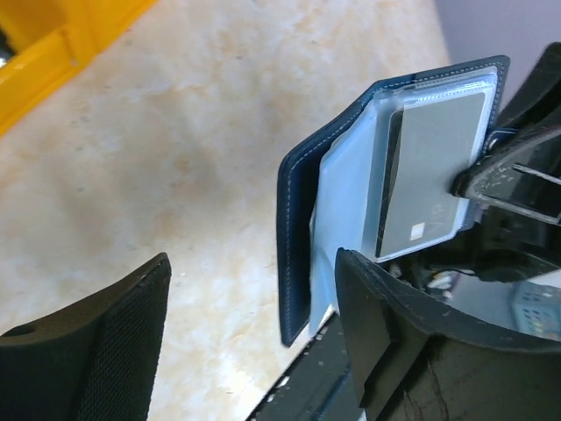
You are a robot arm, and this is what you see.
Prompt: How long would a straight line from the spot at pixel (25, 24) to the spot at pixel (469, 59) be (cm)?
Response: ~65.5 centimeters

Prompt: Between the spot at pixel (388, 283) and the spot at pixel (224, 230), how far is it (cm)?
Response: ~21.1 centimeters

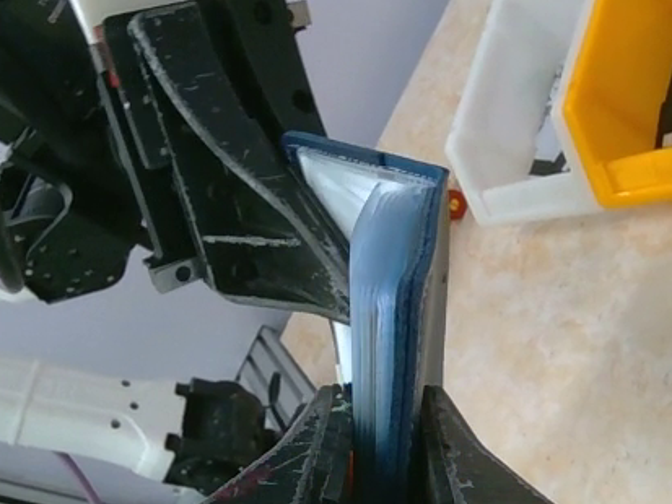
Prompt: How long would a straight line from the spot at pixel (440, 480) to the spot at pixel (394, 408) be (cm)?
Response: ~1.9 centimeters

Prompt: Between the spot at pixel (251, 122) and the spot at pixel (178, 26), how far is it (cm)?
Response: ~3.8 centimeters

